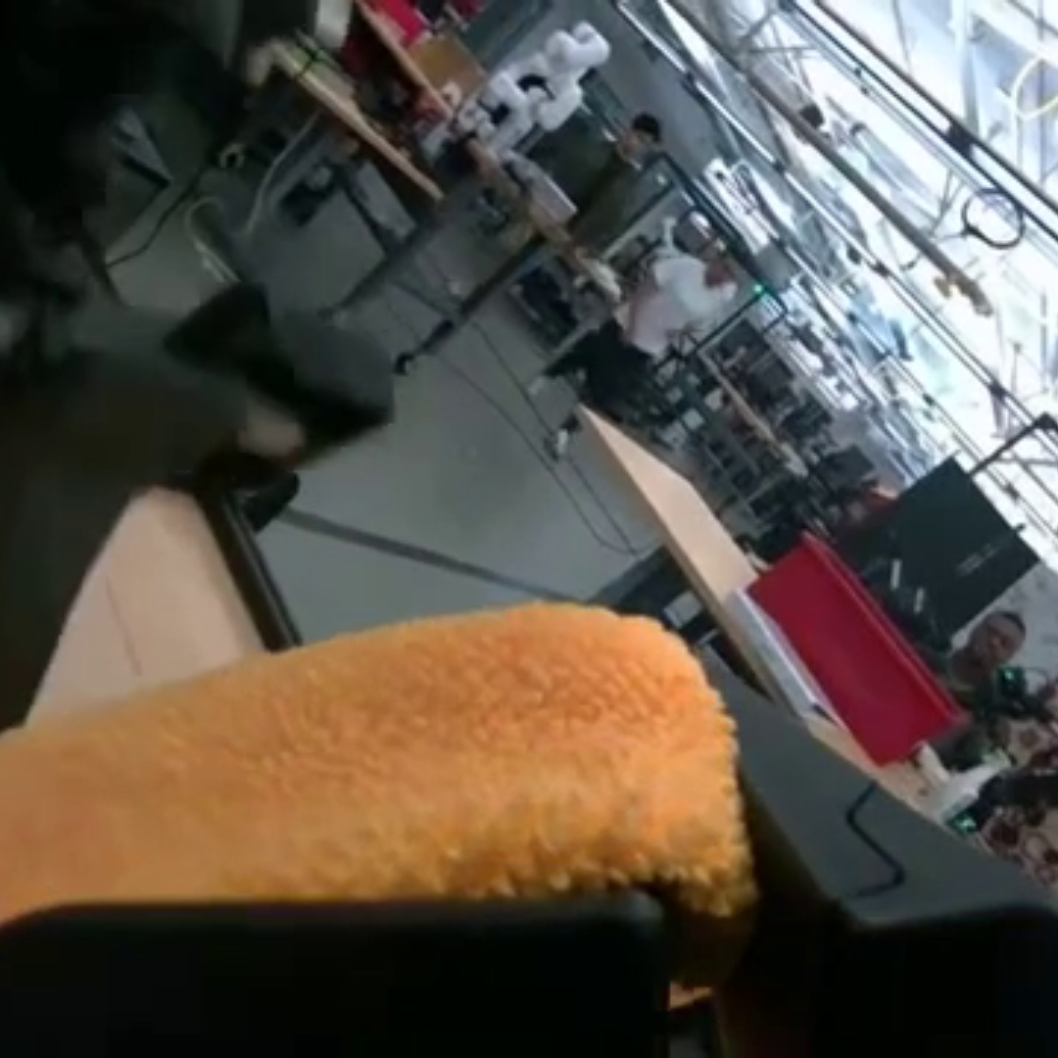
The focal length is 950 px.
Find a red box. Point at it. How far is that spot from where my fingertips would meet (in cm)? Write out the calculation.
Where the fingertips would meet: at (677, 693), depth ≈ 10.9 cm
Red box: at (886, 695), depth ≈ 210.8 cm
Forward = object depth - fingertip depth = 210.8 - 10.9 = 199.9 cm
Right of the fingertips ≈ 65.8 cm
Down from the fingertips ≈ 34.5 cm
Straight-line distance = √(forward² + right² + down²) = √(199.9² + 65.8² + 34.5²) = 213.3 cm
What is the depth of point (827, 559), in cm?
219.7
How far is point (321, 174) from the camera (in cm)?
405.5
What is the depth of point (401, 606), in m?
2.72
